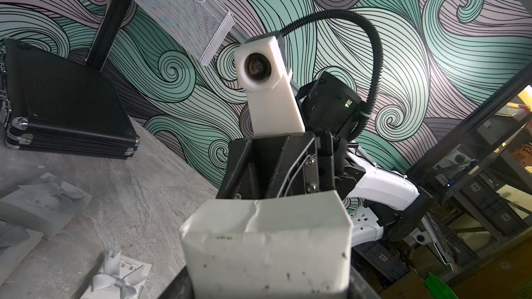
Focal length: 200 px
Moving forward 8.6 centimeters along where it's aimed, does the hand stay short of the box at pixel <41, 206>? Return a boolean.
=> true
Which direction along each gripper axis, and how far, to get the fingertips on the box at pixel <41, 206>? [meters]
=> left by 0.328 meters / down by 0.106 meters / forward by 0.171 meters
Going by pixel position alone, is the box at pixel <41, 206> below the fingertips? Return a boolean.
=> false
